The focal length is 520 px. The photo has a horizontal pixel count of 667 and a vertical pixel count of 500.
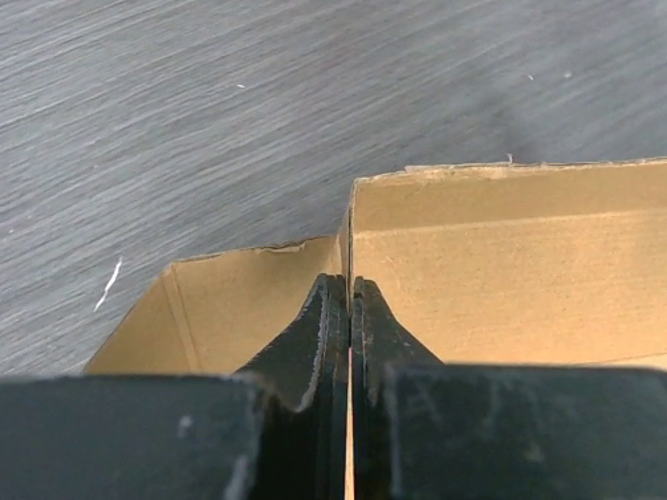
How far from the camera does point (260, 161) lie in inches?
9.94

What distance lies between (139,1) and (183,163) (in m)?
0.09

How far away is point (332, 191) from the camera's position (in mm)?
253

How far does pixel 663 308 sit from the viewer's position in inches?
8.21

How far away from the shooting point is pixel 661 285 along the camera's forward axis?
0.20 meters

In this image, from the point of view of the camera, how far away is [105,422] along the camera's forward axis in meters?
0.03

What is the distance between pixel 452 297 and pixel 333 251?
46mm

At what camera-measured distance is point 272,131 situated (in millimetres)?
255

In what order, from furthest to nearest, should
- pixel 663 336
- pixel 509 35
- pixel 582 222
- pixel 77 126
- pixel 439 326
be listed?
pixel 509 35 → pixel 77 126 → pixel 663 336 → pixel 439 326 → pixel 582 222

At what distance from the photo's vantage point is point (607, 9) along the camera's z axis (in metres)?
0.28

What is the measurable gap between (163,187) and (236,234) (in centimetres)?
4.1

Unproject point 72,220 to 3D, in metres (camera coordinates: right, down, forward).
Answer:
(-0.119, -0.013, 0.242)

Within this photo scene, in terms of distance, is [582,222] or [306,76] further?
[306,76]

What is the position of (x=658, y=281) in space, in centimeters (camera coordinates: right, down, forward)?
(12.7, 1.3, 19.6)

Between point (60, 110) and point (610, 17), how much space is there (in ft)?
0.97

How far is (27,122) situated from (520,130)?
0.24 m

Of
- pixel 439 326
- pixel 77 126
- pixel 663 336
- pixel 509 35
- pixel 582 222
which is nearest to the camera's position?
pixel 582 222

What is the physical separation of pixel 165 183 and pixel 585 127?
217 mm

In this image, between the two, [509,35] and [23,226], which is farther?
[509,35]

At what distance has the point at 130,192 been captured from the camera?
24.6cm

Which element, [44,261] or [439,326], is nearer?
[439,326]

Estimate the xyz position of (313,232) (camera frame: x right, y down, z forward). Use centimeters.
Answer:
(-0.9, -0.8, 24.8)

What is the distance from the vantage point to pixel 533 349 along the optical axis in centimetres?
21.0
